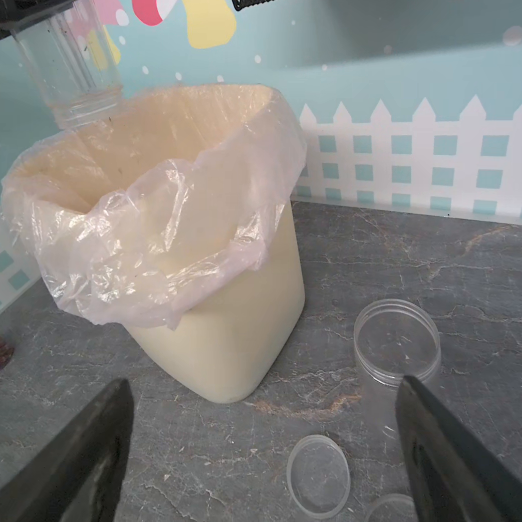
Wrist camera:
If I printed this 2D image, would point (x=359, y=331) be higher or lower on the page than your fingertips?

Point (x=359, y=331) is higher in the 2D image.

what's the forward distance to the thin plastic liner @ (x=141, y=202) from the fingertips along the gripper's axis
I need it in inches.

4 in ahead.

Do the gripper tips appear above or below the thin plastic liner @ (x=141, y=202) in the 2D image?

In the 2D image, the gripper tips are below the thin plastic liner @ (x=141, y=202).

